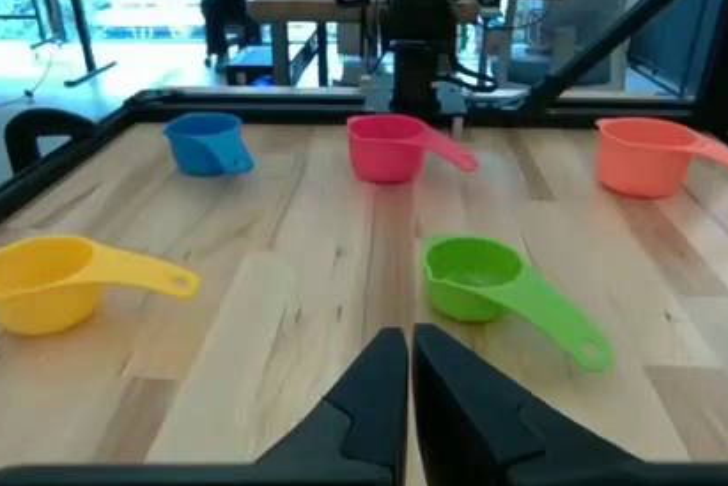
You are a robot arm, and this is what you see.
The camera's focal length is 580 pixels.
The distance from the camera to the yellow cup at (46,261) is 15.8 in.
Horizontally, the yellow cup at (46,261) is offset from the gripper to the left.
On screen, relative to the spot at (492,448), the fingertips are higher.
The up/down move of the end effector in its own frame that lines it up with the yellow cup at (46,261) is 3.5 in down.
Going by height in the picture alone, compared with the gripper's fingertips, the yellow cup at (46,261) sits higher.
